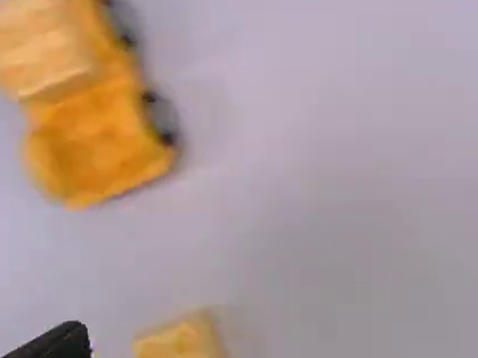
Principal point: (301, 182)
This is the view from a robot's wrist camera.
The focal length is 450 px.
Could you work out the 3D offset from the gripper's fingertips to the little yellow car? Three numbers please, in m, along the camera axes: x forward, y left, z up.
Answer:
(0.081, 0.098, 0.090)
